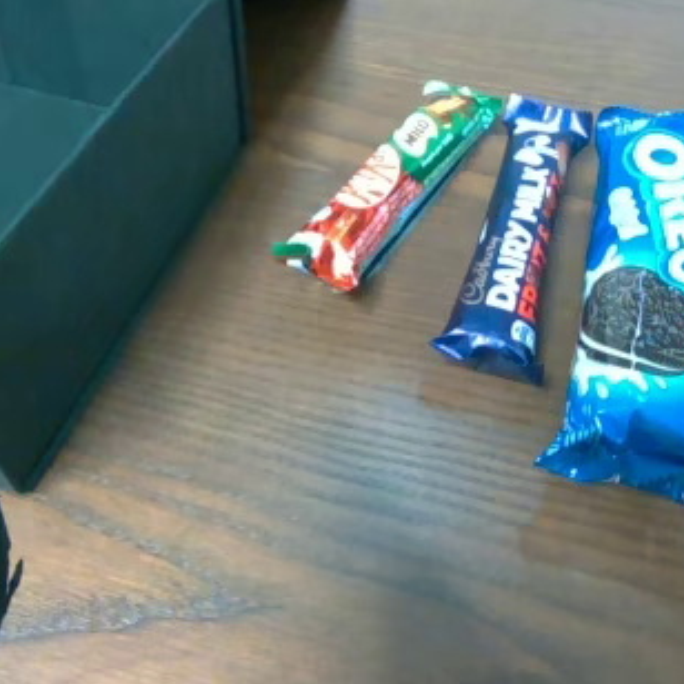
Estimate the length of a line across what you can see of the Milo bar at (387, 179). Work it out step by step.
Actual size ≈ 3.1 cm
Edges: (367, 160), (421, 210)
Size in pixels = √((421 - 367)² + (210 - 160)²) = 74 px
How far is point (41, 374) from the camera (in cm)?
20.5
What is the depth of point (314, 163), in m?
0.322
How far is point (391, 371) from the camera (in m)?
0.254
